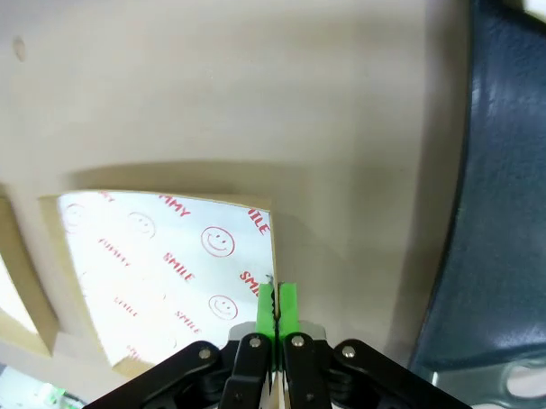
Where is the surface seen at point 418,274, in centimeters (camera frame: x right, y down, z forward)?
(7.9, 3.7, 16.2)

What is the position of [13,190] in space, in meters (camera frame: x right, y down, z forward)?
(-0.177, -0.011, 0.174)

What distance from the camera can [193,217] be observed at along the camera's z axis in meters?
0.161

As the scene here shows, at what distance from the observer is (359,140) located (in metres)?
0.135

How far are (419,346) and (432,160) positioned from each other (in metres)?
0.114

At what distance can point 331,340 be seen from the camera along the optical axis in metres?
0.188

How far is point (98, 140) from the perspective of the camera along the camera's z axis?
0.495 feet

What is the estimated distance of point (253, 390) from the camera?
7.6cm

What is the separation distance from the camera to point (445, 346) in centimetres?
17.8

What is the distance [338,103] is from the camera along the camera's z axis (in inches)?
5.08

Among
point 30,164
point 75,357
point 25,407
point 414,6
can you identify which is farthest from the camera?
point 25,407

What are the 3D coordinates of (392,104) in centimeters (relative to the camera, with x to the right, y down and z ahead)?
(4.9, -4.2, 12.6)

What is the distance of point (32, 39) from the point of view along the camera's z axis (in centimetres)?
12.9

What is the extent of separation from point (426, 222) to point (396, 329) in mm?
72

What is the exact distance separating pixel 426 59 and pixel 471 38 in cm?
2.2

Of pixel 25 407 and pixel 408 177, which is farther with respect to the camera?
pixel 25 407

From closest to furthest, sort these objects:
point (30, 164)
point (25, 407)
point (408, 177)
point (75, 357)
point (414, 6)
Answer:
1. point (414, 6)
2. point (408, 177)
3. point (30, 164)
4. point (75, 357)
5. point (25, 407)

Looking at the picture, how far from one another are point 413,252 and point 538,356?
0.557 ft

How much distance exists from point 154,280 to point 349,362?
0.134 m

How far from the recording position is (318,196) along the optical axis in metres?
0.150

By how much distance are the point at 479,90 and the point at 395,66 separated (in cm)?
4.0

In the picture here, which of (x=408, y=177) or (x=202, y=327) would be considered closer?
(x=408, y=177)

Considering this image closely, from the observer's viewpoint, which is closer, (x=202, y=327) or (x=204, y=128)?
(x=204, y=128)
